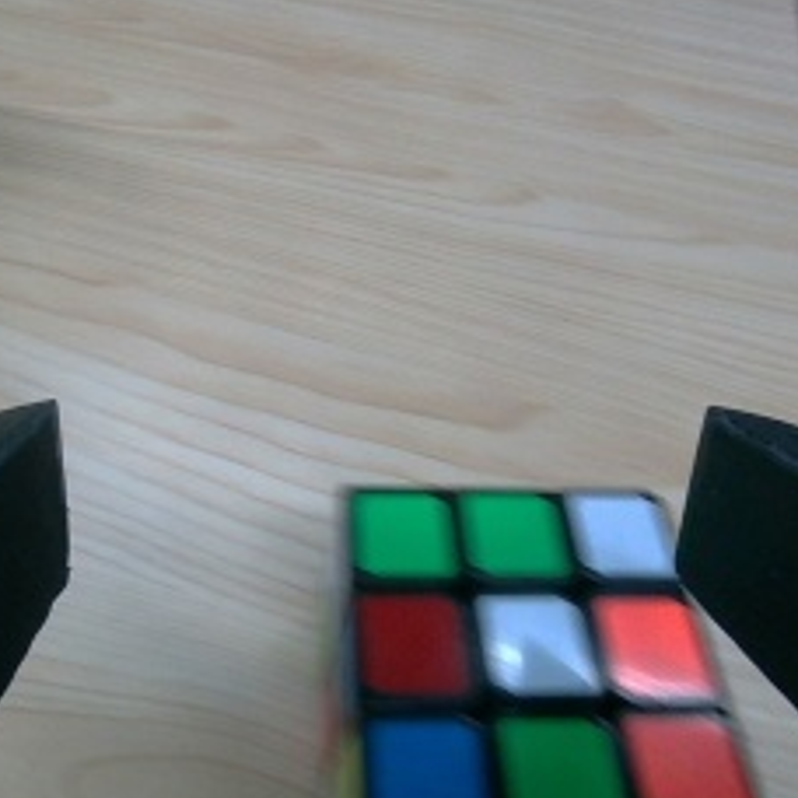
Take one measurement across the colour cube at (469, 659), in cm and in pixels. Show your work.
Physical size ≈ 5.5 cm
Endpoints: (341, 659), (708, 659)
Apparent size = 708 - 341 = 367 px
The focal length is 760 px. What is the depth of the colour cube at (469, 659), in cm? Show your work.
Distance from the camera = focal length · physical size / apparent size = 760 · 5.5 / 367 = 11.4 cm
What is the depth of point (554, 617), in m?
0.116
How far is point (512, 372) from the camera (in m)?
0.220
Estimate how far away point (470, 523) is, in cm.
12.5
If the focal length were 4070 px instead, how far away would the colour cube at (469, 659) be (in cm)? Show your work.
Distance from the camera = focal length · physical size / apparent size = 4070 · 5.5 / 367 = 61.0 cm
